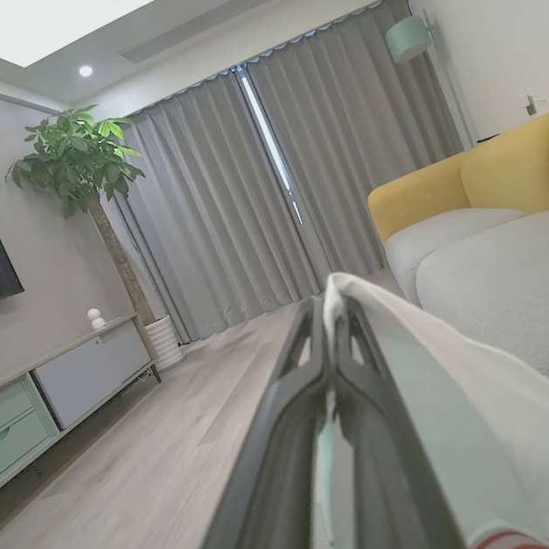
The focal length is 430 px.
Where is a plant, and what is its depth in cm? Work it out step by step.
Pixel: (76, 167)
Edges: (55, 119), (89, 207)
Size in the image = √((89 - 55)² + (207 - 119)²) = 94 px
True size ≈ 60.5 cm
Depth = focal length · true size / size in the image = 430 · 60.5 / 94 = 276.8 cm
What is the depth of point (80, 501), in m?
1.52
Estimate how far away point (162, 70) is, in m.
3.50
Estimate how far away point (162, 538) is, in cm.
111.4
